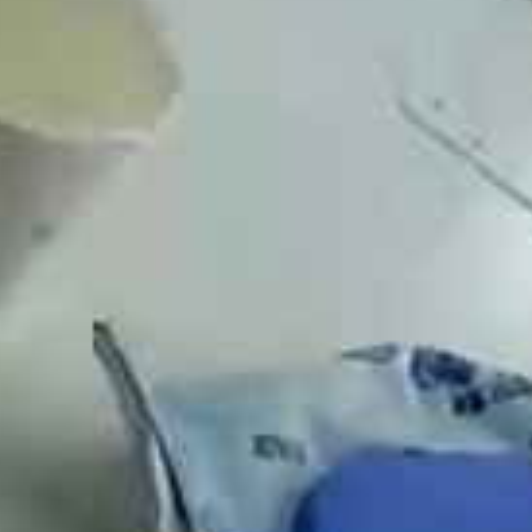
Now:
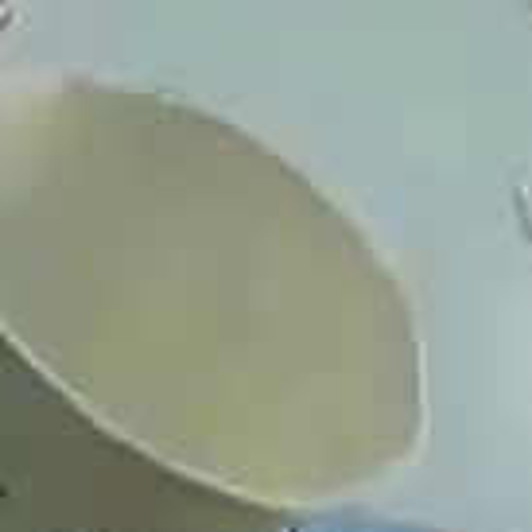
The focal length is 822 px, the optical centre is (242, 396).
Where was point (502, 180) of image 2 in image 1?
[382, 67]
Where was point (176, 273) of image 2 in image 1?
[4, 37]
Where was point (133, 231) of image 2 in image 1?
out of view
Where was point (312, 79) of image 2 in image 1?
out of view
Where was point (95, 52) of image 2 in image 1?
out of view
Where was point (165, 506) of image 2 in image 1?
out of view
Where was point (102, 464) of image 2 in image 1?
out of view
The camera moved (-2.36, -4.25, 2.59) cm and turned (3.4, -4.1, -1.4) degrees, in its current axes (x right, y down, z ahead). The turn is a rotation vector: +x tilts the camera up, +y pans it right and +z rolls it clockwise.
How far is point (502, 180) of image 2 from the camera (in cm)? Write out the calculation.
In image 1: (382, 67)
Lens distortion: too large to triangulate
Depth by eye: about 40.6 cm
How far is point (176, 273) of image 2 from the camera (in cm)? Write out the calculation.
In image 1: (4, 37)
Lens distortion: too large to triangulate
Depth by eye: about 12.3 cm
